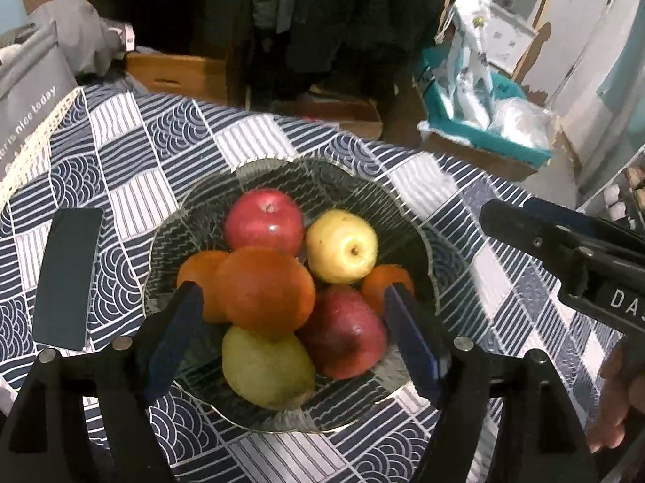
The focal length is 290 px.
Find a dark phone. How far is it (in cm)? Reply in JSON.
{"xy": [68, 279], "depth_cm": 22.3}
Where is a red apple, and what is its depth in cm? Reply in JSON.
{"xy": [264, 223], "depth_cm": 22.8}
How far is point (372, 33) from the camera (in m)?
0.503
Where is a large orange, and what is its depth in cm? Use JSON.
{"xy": [266, 291], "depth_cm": 16.6}
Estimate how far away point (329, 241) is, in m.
0.219
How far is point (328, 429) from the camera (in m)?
0.155
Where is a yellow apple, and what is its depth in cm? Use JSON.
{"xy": [341, 245], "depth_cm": 21.4}
